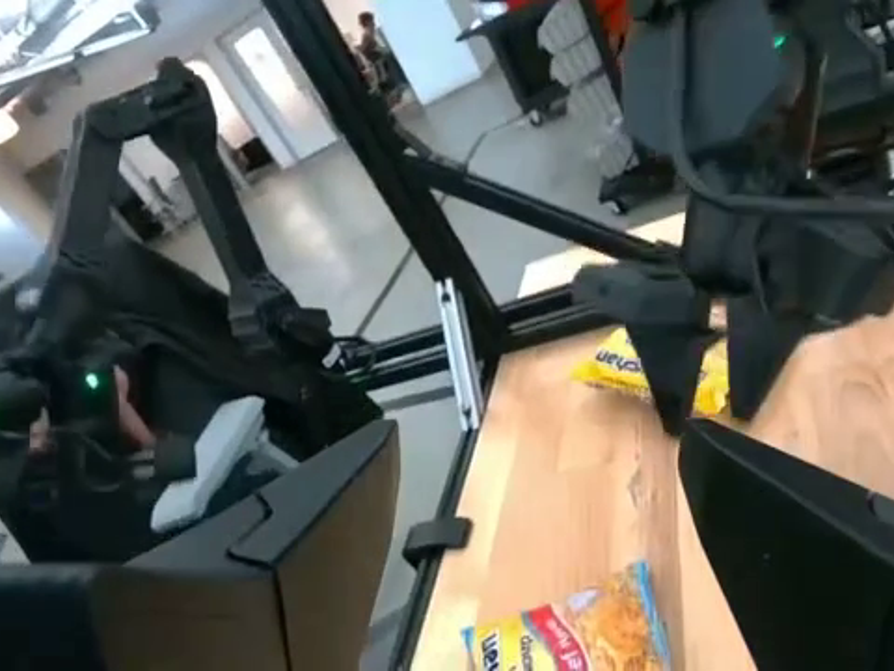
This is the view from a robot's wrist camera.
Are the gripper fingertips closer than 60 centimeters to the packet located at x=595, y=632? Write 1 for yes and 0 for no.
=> 1
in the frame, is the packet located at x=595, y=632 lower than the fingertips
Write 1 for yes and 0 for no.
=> 1
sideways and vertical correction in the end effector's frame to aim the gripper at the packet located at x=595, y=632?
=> 5.1 centimeters right; 20.4 centimeters down
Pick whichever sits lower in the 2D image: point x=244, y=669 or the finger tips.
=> point x=244, y=669
